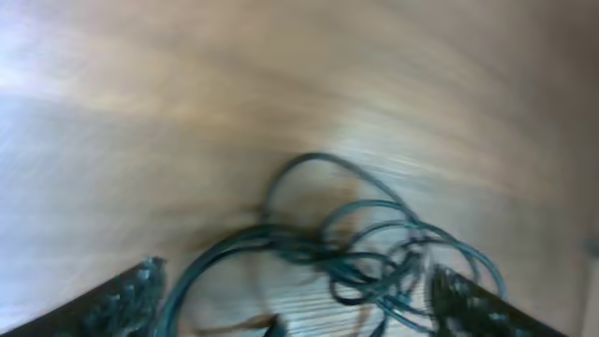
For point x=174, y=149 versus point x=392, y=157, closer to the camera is point x=174, y=149.
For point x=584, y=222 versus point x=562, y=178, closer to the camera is point x=562, y=178.
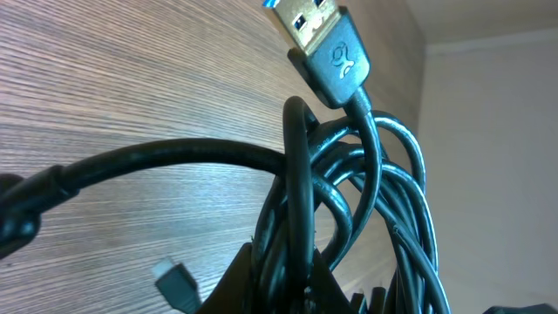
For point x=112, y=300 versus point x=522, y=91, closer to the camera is point x=112, y=300.
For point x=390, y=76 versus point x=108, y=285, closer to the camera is point x=108, y=285.
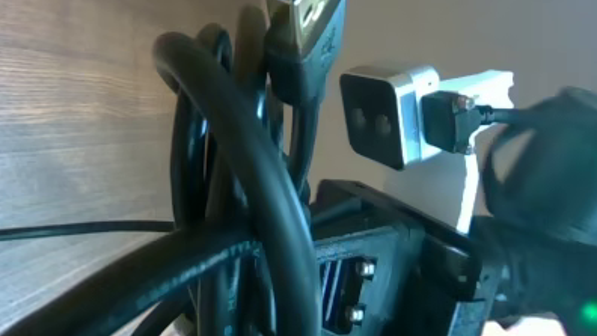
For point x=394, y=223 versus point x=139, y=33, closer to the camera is point x=394, y=223.
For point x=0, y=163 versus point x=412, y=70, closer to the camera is point x=412, y=70.
